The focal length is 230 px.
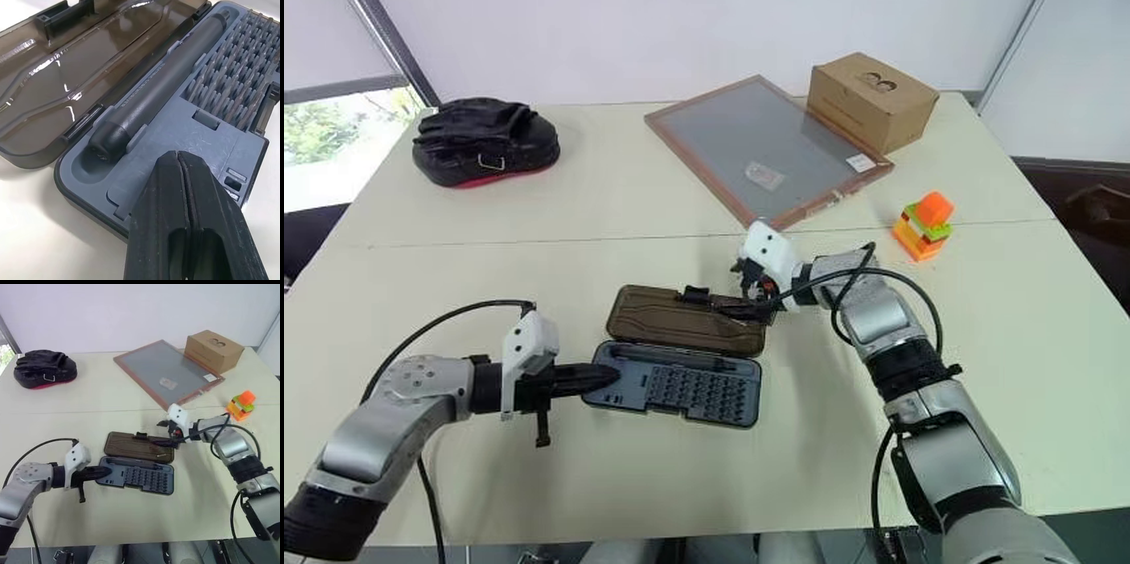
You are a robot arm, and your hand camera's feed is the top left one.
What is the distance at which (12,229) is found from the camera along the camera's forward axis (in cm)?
10.0

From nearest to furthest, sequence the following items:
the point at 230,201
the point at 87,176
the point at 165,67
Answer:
the point at 230,201 → the point at 87,176 → the point at 165,67

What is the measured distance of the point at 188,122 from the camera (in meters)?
0.115

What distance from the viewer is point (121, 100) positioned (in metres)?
0.117

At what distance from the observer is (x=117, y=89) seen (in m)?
0.127

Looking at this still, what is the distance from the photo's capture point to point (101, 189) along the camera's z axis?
0.304 feet

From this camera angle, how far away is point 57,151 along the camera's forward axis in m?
0.112

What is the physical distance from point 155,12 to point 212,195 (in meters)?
0.181

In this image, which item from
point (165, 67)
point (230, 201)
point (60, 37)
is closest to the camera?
point (230, 201)

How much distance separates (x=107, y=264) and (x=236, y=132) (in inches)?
3.35

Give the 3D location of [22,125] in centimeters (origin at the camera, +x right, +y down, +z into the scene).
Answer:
(-6.0, -0.7, 12.1)

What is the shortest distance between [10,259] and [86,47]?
0.432ft

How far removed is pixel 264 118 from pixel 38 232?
12.5 cm

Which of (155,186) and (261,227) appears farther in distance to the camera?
(261,227)

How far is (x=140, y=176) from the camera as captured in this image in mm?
97

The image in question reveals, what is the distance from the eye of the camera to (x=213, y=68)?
0.137m

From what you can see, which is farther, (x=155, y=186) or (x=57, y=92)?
(x=57, y=92)

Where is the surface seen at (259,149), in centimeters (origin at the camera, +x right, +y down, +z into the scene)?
(5.9, 0.5, 11.1)

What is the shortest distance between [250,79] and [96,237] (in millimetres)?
119

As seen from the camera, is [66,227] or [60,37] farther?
[60,37]

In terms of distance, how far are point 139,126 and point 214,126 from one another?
40 mm

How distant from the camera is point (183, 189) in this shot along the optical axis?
6.7 cm

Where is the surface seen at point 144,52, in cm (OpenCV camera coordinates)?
(0.3, -6.3, 16.6)
